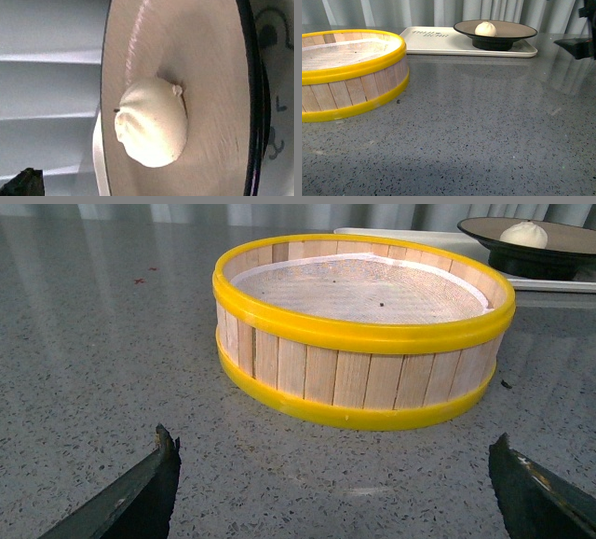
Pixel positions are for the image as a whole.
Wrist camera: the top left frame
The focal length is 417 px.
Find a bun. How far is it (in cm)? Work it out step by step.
Location: (149, 122)
Edges: (151, 77), (151, 167)
Apparent size = 167 - 77 = 90 px
Actual size ≈ 5.6 cm
Distance = focal length · actual size / apparent size = 417 · 5.6 / 90 = 25.9 cm
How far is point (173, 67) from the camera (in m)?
0.270
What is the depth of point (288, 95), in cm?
19.5
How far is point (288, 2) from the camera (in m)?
0.194
